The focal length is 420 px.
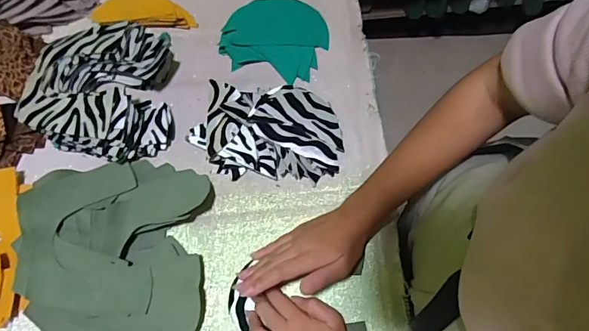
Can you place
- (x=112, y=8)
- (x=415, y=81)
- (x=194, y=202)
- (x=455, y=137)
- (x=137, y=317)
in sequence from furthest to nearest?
(x=415, y=81)
(x=112, y=8)
(x=194, y=202)
(x=137, y=317)
(x=455, y=137)

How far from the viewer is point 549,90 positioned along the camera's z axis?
12.16 inches

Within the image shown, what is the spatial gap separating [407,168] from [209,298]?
0.863 feet

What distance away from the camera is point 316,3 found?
603 millimetres

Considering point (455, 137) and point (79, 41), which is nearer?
point (455, 137)

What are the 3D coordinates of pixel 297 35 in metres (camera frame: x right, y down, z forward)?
(0.004, -0.177, 0.576)

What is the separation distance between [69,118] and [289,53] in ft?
0.936

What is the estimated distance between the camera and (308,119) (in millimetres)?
520

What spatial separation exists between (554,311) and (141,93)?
51.3 cm

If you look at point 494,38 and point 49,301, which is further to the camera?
point 494,38

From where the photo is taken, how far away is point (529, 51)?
322 mm

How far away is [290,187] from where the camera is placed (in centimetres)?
52.1

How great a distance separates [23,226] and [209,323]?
0.756 ft

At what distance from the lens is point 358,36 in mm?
597

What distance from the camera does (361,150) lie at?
1.736 ft

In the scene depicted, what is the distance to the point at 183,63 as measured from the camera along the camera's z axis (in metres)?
0.582

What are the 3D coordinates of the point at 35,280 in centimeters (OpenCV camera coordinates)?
(-27.1, 12.1, 44.5)

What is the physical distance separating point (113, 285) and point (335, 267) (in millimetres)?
241

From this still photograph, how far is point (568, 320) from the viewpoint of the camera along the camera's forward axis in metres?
0.220

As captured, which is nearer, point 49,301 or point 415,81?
point 49,301

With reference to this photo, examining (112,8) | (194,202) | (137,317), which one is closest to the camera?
(137,317)

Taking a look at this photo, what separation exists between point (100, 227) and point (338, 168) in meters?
0.282

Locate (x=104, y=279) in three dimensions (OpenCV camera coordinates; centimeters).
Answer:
(-20.6, 12.4, 46.0)
